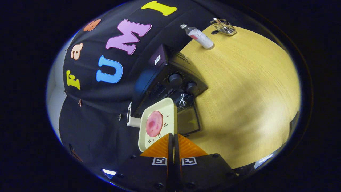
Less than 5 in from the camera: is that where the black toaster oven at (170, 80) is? no
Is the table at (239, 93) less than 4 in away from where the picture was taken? no
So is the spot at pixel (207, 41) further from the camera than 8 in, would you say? yes
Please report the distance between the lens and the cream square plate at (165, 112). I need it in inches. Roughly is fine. 8
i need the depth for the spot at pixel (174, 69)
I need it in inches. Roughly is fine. 8
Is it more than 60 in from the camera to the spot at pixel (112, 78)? no
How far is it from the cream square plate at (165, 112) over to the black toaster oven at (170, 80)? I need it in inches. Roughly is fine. 4
